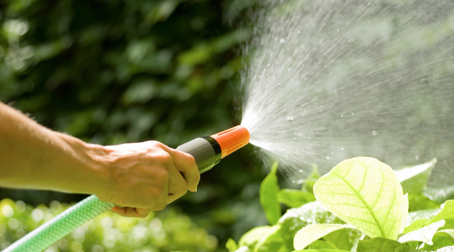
How wide do my fingers need to spread to hold the gray nozzle body near (203, 152)?
approx. 3.2 cm

What's the as-the-crow-flies distance from the garden hose nozzle near (215, 146) to the gray nozzle body near (203, 152)?
approx. 1.7 cm

Checking: how far is the gray nozzle body near (203, 152) from my camera right now?
approx. 50.4 cm

Need depth of the garden hose nozzle near (215, 146) from the camera.
approx. 51.5 cm

